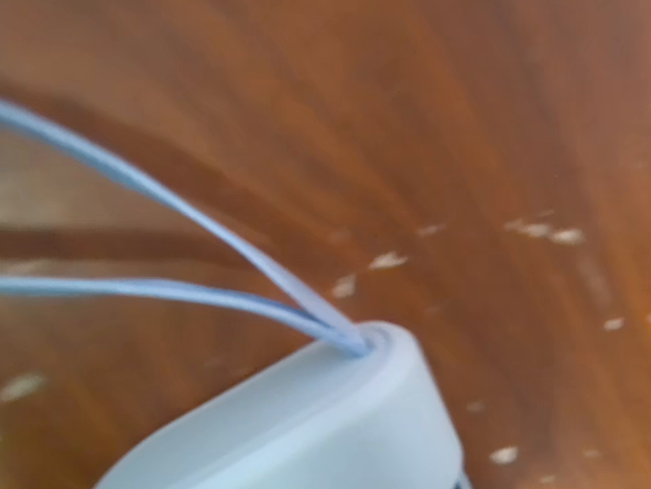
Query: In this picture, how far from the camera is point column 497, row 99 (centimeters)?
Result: 7.5 centimeters
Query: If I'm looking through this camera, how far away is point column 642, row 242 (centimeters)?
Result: 8.5 centimeters
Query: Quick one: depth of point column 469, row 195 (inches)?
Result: 3.1 inches
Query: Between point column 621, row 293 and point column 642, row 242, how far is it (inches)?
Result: 0.4 inches
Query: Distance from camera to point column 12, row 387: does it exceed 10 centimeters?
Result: nope
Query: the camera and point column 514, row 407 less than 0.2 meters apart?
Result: yep
